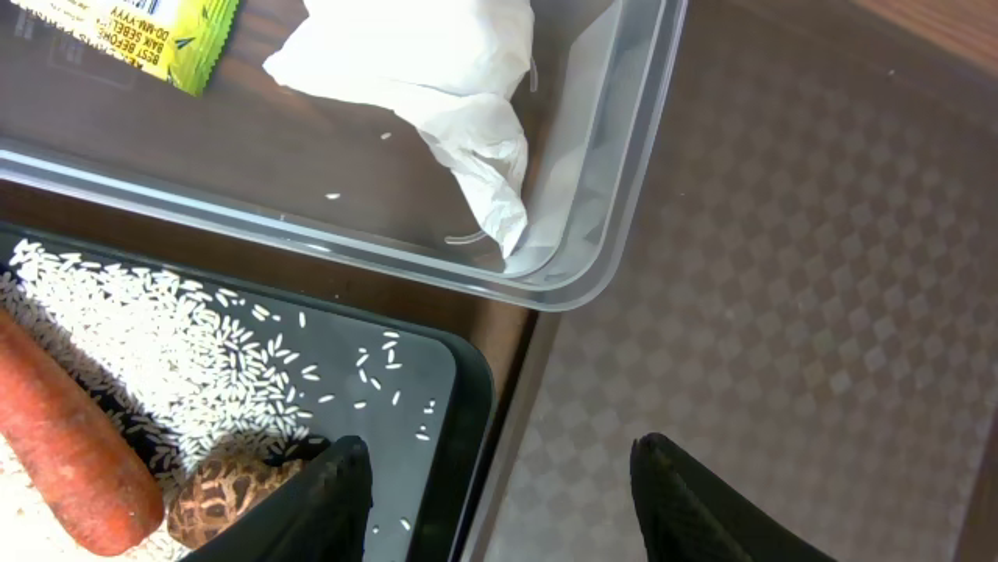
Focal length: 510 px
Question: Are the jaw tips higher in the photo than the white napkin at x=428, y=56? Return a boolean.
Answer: False

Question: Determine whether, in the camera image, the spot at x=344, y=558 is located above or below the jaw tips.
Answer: Below

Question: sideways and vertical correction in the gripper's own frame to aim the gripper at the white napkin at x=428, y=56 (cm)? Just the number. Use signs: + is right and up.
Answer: [-3.0, 6.4]

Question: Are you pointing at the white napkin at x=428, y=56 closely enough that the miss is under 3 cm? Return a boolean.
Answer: False

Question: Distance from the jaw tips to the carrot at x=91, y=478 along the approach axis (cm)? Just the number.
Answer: 5.7

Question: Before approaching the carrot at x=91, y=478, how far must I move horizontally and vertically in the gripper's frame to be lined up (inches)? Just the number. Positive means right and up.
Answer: [-5.7, -2.7]

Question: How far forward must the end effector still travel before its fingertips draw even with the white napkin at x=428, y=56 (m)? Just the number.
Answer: 0.153

